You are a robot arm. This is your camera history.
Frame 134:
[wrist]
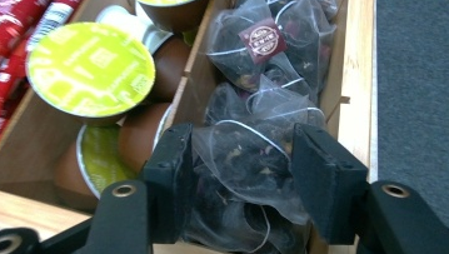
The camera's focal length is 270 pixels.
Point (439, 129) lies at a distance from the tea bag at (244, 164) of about 976 millimetres.
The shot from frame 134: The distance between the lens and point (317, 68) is 144 millimetres.
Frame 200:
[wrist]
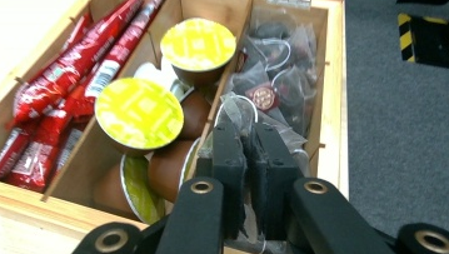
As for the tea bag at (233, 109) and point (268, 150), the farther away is the tea bag at (233, 109).
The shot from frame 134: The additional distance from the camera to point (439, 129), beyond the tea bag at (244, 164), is 730 millimetres.
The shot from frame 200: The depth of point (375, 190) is 888 millimetres.
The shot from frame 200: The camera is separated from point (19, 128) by 180 millimetres.
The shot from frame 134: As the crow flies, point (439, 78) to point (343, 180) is 1094 millimetres.
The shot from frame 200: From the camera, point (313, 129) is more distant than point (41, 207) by 49 millimetres.
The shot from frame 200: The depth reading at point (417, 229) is 59 millimetres.
